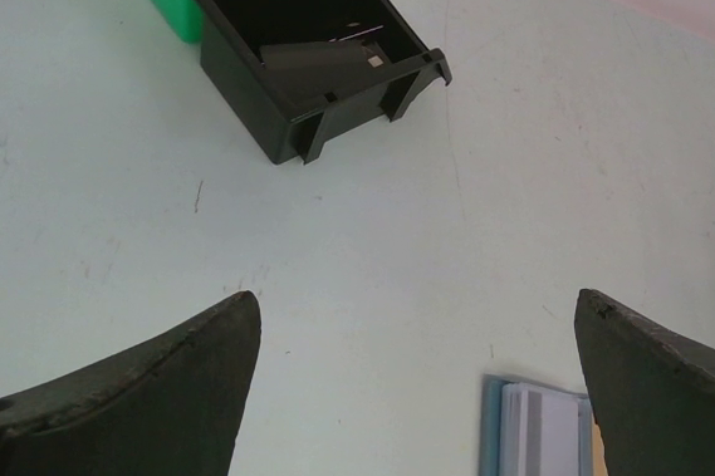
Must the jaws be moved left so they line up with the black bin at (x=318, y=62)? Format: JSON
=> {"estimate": true}
